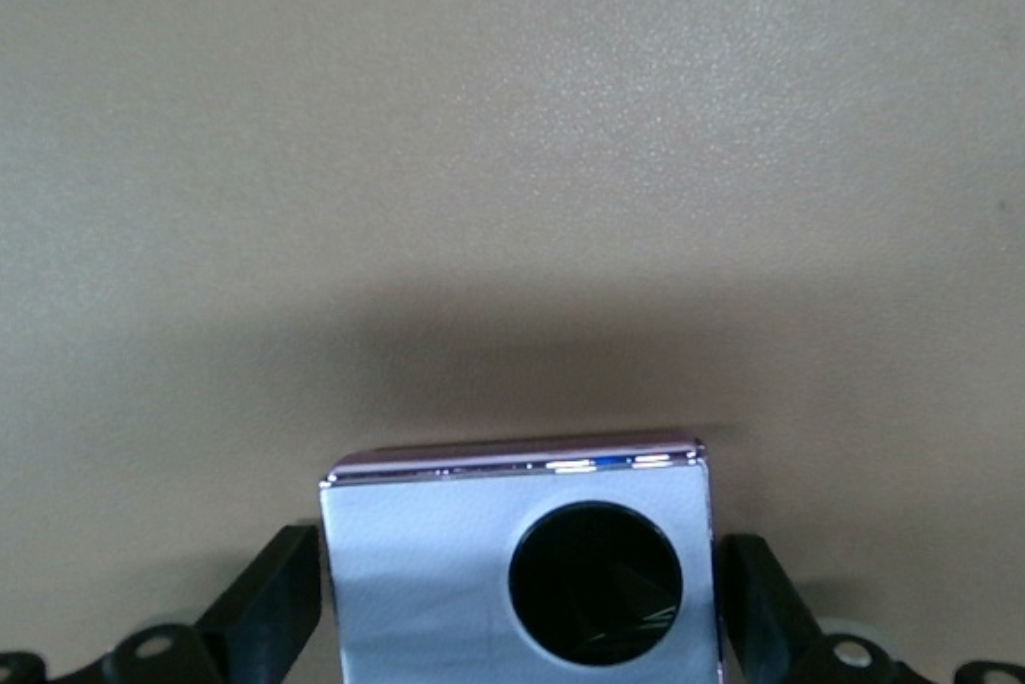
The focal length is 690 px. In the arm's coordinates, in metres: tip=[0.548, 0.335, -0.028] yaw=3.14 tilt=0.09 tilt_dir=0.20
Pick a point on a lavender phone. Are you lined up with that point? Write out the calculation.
Lavender phone: pixel (422, 581)
Going straight down, the gripper lands at: (524, 544)
Error right in the picture ≈ -0.014 m
Error up in the picture ≈ 0.011 m, after correcting for the viewing angle (in raw pixels, the point is below the landing spot)
Picture right, in the arm's axes = (cos(yaw), sin(yaw)) = (cos(3.14), sin(3.14)) = (-1.000, 0.002)
Picture up, in the arm's axes = (-sin(yaw), cos(yaw)) = (-0.002, -1.000)
Move = error right × picture right + error up × picture up = -0.014 × (-1.000, 0.002) + 0.011 × (-0.002, -1.000) = (0.014, -0.011) m
Target = tip + move = (0.548, 0.335) + (0.014, -0.011) = (0.562, 0.324) m
Length of the move = √(0.014² + (-0.011)²) = 0.018 m
Lined up (within 0.02 m)? 0.018 < 0.02, so yes
